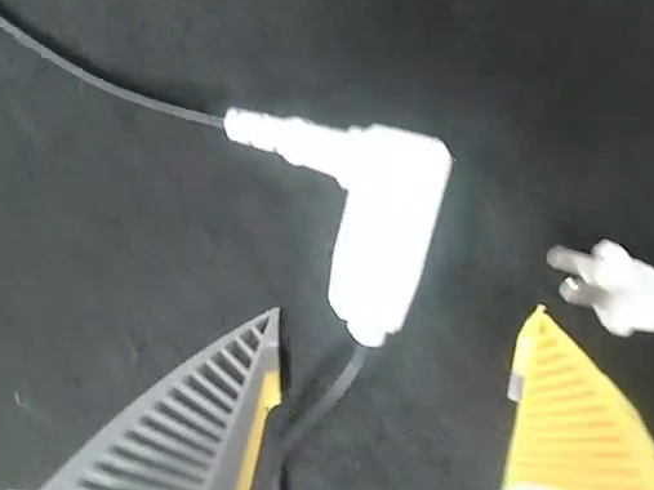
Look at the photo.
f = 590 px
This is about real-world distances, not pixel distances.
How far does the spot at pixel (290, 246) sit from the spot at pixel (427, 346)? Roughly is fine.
5 cm
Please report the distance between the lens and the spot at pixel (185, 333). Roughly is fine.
18 cm
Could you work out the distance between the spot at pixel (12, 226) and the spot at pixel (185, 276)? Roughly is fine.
6 cm
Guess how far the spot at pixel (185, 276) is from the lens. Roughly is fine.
18 cm
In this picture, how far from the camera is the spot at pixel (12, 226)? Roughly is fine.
18 cm
